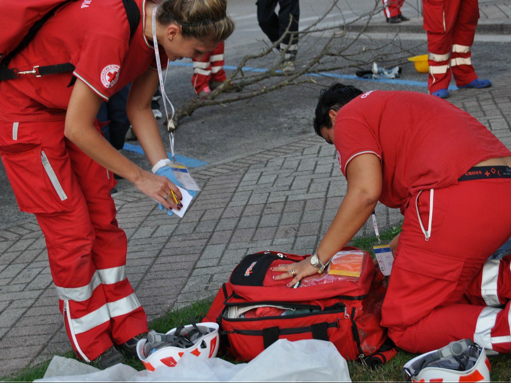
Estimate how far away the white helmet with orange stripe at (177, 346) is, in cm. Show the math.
Edges: (136, 352), (219, 339)
Actual size ~ 35.3 cm
Apparent size = sqrt((219 - 136)**2 + (352 - 339)**2) = 84 px
Focal length ~ 670 px
Distance = focal length * actual size / apparent size = 670 * 35.3 / 84 = 281.6 cm
